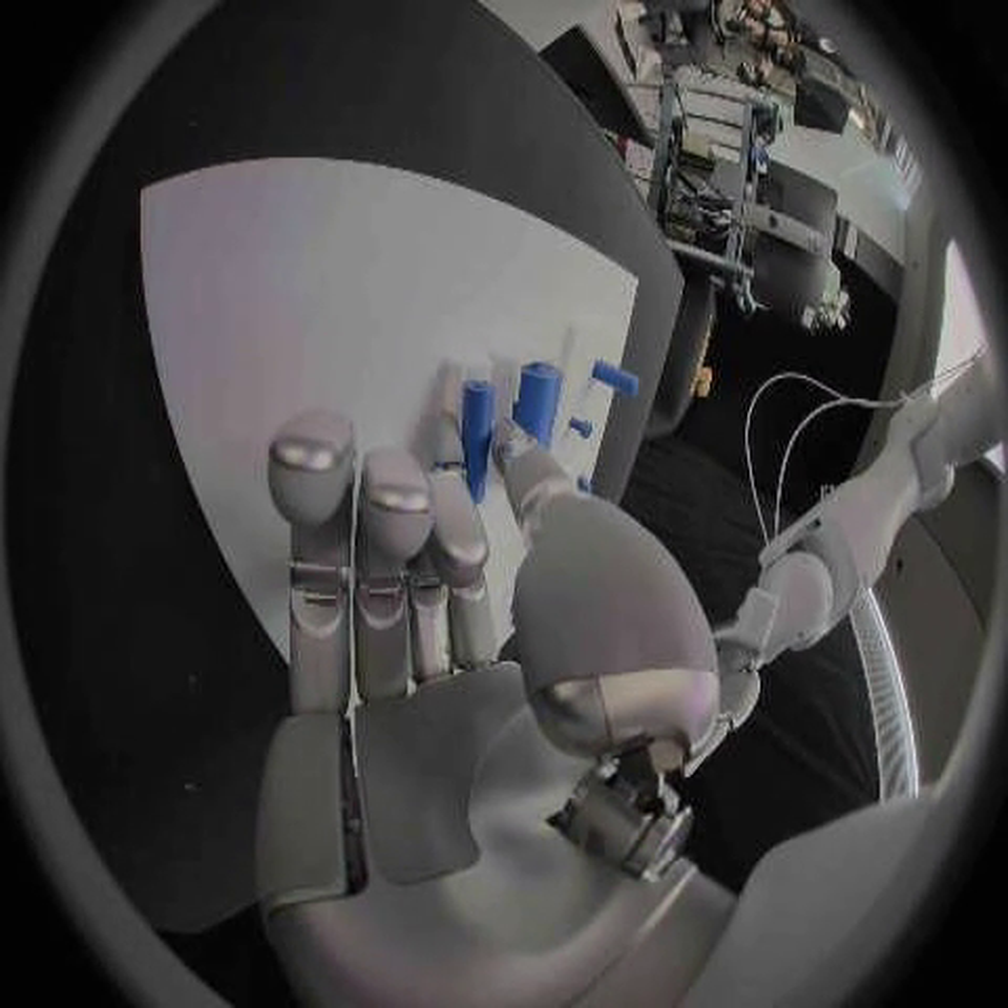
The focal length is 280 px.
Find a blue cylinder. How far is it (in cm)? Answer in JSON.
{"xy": [536, 404], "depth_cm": 14.7}
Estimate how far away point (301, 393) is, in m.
0.08
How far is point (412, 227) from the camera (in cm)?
8.3
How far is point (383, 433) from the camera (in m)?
0.11
